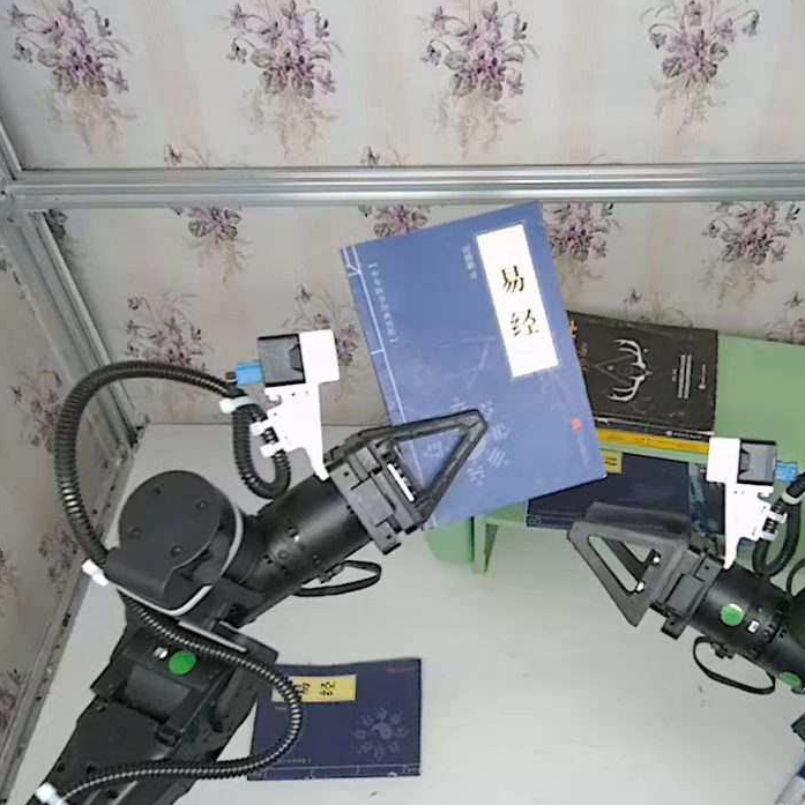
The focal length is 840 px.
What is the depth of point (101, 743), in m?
0.461
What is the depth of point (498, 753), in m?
0.913
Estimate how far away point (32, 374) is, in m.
1.052
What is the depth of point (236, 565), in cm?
46.7
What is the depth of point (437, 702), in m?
0.959
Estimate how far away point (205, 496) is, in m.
0.449
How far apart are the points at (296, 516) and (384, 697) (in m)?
0.479
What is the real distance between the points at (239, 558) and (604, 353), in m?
0.536
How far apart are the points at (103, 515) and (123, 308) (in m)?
0.288
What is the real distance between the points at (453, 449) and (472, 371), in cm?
5.2
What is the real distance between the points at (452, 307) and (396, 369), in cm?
5.2
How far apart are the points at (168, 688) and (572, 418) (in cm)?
29.8
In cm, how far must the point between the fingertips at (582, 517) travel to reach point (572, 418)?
9.1
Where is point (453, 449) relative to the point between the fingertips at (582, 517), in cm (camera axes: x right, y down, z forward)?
-9.1, -4.5, -7.2
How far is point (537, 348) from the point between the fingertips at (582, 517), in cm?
13.7
